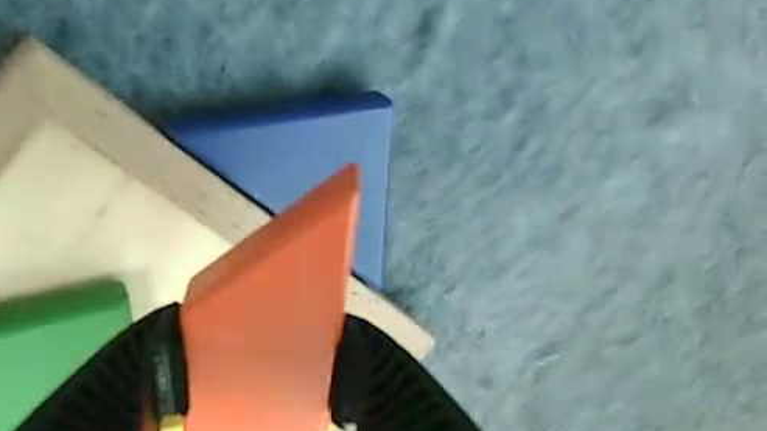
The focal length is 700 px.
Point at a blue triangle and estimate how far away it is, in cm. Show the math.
Position in the image: (274, 153)
Edges: (270, 209), (351, 97)
Apparent size = √((351 − 270)² + (209 − 97)²) = 138 px
Real size ≈ 2.8 cm
Distance = focal length × real size / apparent size = 700 × 2.8 / 138 = 14.2 cm
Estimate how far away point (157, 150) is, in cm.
12.9
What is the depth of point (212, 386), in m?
0.119
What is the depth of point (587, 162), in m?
0.188
